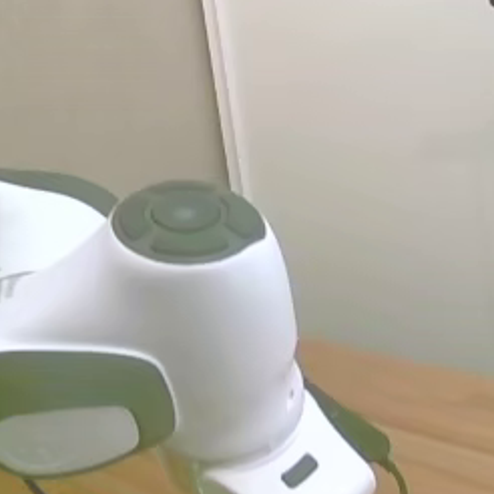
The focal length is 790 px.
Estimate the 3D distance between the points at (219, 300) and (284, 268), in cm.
4.5
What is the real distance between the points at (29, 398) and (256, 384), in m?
0.108
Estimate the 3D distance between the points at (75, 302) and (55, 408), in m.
0.048
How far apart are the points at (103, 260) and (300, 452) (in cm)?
15.7
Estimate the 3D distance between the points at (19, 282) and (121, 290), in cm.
6.3
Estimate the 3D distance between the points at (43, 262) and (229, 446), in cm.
13.5
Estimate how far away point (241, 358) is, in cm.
37.8
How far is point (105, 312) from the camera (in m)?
0.358
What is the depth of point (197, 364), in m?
0.374
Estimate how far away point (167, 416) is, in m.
0.381
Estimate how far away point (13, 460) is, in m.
0.373
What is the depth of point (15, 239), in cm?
41.7
